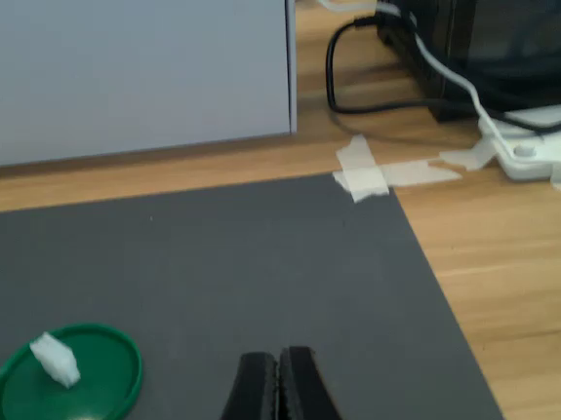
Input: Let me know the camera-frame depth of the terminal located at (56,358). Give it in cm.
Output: 34.8
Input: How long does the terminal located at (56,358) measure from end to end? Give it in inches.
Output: 1.4
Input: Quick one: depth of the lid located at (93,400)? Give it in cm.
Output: 34.3
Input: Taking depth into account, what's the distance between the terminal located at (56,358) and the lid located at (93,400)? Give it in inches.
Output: 1.3
